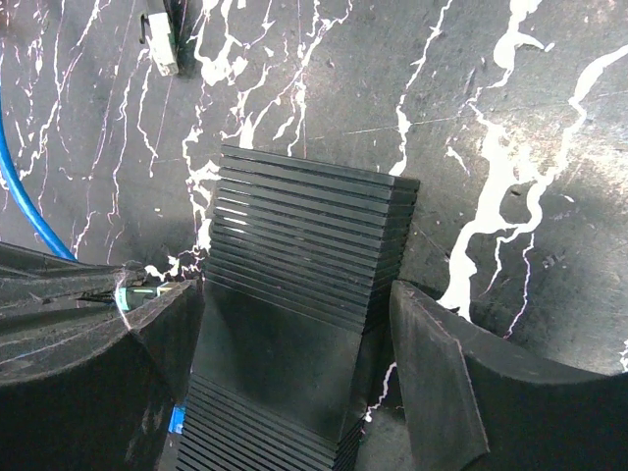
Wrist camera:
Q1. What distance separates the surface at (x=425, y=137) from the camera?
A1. approx. 5.7 inches

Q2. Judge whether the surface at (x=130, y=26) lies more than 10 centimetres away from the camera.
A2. yes

